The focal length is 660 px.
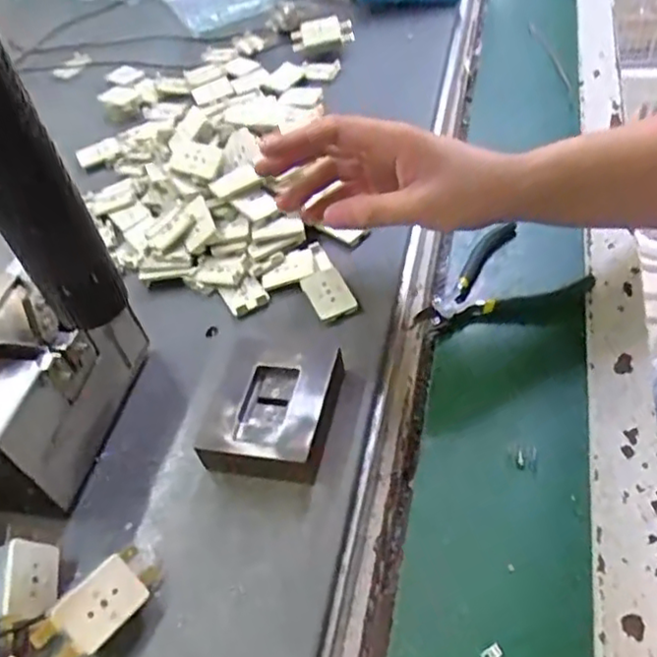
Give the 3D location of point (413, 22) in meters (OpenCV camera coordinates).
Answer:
(0.091, -0.327, 0.712)

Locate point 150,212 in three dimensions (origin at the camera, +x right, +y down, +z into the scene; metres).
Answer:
(-0.138, -0.090, 0.525)

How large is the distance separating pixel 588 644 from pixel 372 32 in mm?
602

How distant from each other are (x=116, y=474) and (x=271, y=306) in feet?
0.486

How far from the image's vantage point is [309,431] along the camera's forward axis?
35.9cm

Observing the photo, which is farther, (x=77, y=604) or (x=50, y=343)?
(x=50, y=343)

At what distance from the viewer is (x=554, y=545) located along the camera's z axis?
35.9 cm

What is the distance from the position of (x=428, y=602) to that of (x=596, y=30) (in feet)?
2.103

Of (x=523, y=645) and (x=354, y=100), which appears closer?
(x=523, y=645)

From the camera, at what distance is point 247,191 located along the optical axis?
19.60 inches

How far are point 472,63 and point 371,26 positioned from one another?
118 mm

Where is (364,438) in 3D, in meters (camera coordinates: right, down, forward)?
(0.021, 0.064, 0.385)

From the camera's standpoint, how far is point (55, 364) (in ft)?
1.157

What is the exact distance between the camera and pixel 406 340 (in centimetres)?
45.8

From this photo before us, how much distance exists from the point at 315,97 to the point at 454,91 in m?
0.141

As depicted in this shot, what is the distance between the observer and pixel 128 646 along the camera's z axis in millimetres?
324

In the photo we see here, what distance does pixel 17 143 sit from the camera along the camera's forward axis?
0.248 m

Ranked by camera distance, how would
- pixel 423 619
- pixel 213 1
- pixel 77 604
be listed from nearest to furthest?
pixel 77 604
pixel 423 619
pixel 213 1

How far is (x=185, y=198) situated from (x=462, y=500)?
0.293m

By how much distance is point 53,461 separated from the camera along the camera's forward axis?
0.367 m

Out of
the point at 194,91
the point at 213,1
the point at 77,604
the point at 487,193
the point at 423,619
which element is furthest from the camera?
the point at 213,1

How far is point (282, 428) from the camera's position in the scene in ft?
1.202

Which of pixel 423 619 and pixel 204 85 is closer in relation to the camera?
pixel 423 619
